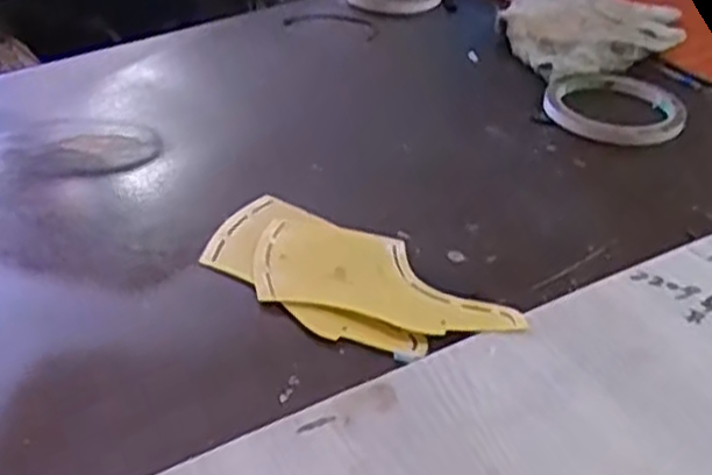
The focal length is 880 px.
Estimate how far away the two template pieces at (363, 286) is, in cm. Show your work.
Opposite edges: (219, 225), (523, 329)
Real span ≈ 16.4 cm
Span in the image = sqrt((523 - 219)^2 + (329 - 225)^2) = 321 px
Distance = focal length * real span / span in the image = 880 * 16.4 / 321 = 45.0 cm
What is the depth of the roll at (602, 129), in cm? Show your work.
Opposite edges: (543, 97), (686, 122)
Real span ≈ 10.2 cm
Span in the image = sqrt((686 - 543)^2 + (122 - 97)^2) = 145 px
Distance = focal length * real span / span in the image = 880 * 10.2 / 145 = 61.9 cm
